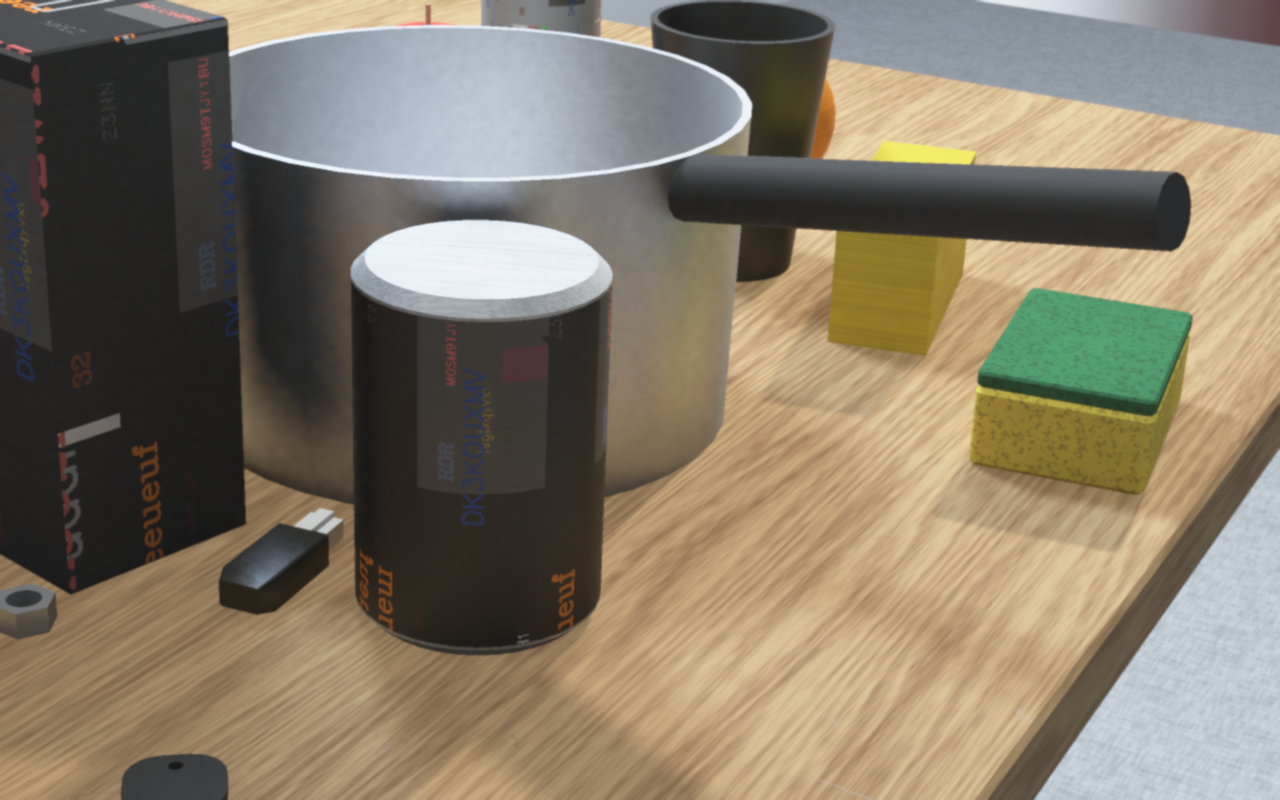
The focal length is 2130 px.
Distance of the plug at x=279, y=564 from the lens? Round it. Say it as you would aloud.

sixty-four centimetres

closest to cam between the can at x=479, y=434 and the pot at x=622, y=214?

the can

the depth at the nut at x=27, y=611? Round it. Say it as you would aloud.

sixty-one centimetres

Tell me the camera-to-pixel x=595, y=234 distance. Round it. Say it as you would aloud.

sixty-seven centimetres

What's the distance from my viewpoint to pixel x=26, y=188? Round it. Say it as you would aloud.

fifty-nine centimetres

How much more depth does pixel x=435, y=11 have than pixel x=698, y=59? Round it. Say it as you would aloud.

forty-eight centimetres

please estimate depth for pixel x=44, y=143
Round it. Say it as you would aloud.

fifty-eight centimetres

